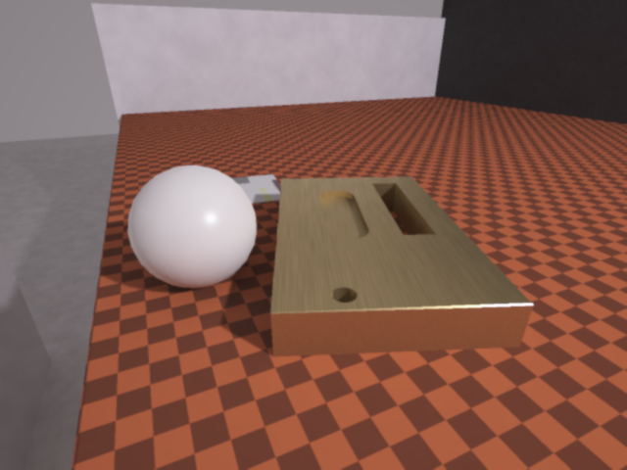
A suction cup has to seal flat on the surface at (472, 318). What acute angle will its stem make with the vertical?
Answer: Approximately 90°.
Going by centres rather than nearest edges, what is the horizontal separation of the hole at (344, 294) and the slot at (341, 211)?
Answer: Approximately 4.2 in.
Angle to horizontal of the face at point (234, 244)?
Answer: Approximately 90°.
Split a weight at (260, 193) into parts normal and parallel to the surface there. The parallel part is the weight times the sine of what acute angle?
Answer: Approximately 0°.
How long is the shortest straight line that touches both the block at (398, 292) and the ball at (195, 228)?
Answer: Approximately 0.5 in.
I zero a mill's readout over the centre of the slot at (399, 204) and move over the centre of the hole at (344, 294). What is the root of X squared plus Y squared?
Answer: Approximately 5.1 in.
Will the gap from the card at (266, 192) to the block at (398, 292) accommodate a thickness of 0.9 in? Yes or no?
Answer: No.
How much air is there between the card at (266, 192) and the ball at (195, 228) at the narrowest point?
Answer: Approximately 3.8 in.
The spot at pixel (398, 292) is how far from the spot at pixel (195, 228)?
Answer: Approximately 4.3 in.
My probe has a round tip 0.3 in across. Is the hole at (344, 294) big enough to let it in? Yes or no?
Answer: Yes.
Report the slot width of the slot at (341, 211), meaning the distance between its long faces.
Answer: Approximately 1.1 in.
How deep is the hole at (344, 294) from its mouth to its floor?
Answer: Approximately 0.3 in.
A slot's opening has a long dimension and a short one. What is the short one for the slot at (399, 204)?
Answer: Approximately 0.9 in.
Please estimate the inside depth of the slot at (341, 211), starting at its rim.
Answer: Approximately 0.2 in.
